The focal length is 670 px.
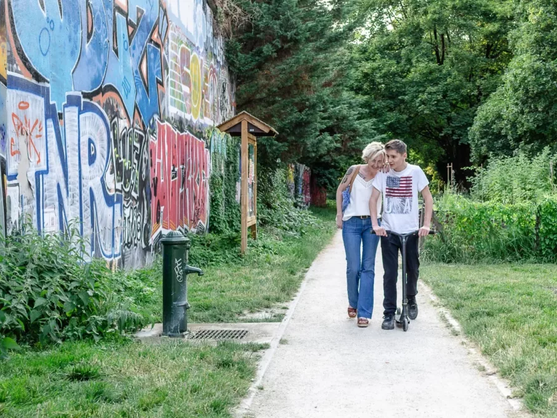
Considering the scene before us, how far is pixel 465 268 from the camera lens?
10.9 m

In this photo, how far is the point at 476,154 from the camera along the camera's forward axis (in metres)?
30.6

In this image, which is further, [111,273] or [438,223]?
[438,223]

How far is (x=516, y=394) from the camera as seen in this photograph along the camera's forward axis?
14.8 ft

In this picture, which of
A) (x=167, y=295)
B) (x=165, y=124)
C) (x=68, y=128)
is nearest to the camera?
(x=167, y=295)

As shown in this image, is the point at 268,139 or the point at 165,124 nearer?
the point at 165,124

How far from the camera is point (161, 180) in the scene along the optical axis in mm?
10823

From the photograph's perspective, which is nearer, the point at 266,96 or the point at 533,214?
the point at 533,214

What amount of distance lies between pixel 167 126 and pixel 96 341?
246 inches

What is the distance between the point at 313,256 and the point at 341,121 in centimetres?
1121

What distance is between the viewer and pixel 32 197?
6.38 meters

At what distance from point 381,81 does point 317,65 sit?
61.0 feet

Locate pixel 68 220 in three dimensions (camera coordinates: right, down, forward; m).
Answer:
(-2.28, 0.12, 7.19)

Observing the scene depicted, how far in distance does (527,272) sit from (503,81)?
807 inches

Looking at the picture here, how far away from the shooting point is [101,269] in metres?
6.25

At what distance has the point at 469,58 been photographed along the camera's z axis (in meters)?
34.0

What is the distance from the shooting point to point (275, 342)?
235 inches

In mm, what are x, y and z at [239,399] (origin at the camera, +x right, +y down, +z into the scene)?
(-258, 1248, 4386)

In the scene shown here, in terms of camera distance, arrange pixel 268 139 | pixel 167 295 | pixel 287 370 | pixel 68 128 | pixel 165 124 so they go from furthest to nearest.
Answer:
pixel 268 139 → pixel 165 124 → pixel 68 128 → pixel 167 295 → pixel 287 370

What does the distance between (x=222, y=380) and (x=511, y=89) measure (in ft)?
78.5

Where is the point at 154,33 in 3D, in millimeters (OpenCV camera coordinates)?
(-2000, -2820, 10696)

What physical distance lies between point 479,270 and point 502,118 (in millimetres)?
18956

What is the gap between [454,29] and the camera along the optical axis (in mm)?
34784
